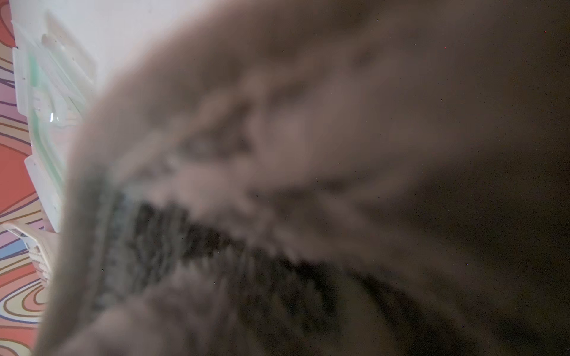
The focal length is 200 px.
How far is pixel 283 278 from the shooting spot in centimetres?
8.5

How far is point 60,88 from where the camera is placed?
22.8 centimetres

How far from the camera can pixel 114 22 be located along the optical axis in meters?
0.146

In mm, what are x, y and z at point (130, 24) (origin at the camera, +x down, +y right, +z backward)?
(-98, -98, -136)

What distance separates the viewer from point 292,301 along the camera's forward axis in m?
0.078

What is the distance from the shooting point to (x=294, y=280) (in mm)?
85

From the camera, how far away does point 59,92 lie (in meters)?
0.231

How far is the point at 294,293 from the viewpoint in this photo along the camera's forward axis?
8.1cm

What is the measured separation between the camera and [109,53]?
6.14 inches

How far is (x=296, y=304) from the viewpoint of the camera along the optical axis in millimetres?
78
